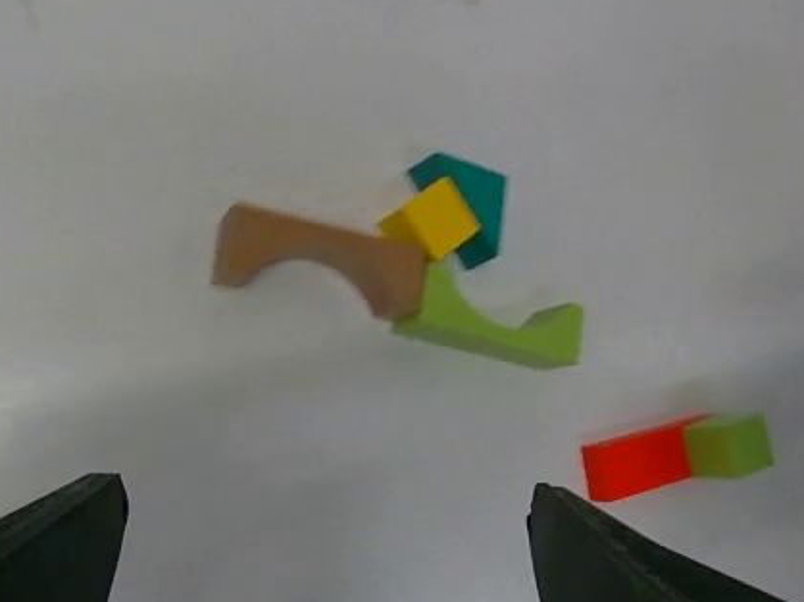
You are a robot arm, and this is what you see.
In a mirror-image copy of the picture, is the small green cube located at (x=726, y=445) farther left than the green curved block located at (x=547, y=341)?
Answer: Yes.
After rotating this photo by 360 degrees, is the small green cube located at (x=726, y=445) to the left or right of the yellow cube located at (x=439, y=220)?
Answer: Right.
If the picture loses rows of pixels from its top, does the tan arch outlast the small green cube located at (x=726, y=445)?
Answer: No.
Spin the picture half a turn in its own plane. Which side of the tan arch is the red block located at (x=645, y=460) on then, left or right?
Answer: Left.
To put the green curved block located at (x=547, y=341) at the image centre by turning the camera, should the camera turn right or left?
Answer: Right.
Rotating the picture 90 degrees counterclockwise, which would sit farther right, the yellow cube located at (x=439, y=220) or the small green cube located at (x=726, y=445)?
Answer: The small green cube.
